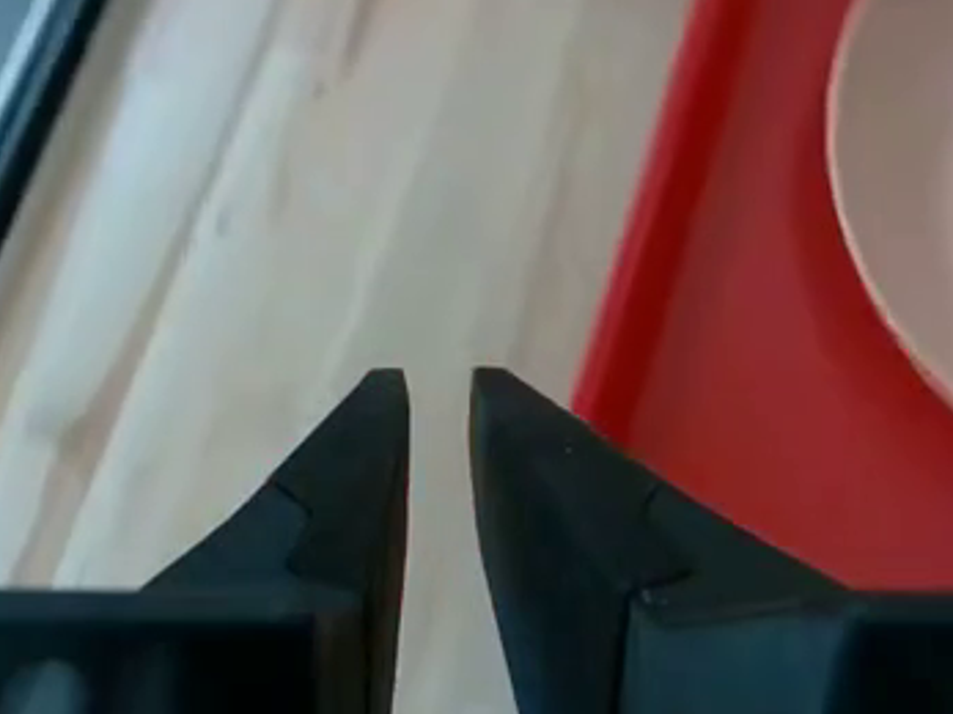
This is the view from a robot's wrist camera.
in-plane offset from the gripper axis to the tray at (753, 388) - 0.129 m to the right; 0.098 m down
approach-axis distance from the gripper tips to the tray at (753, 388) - 0.188 m
